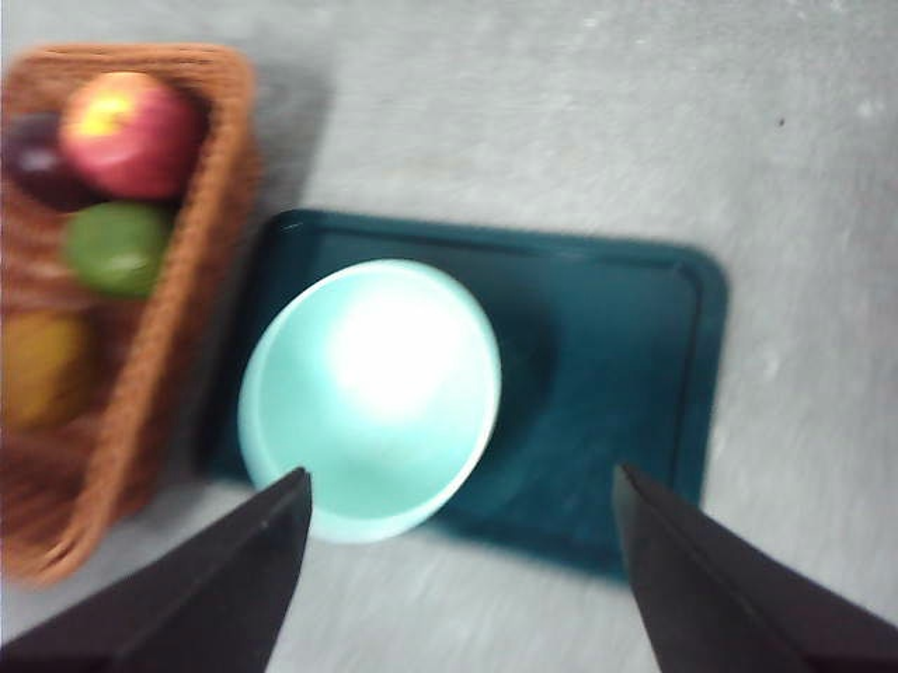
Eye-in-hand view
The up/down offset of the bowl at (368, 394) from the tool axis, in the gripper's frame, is 8 centimeters down.
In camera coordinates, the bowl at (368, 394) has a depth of 34 centimeters.
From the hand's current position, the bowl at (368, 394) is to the left.
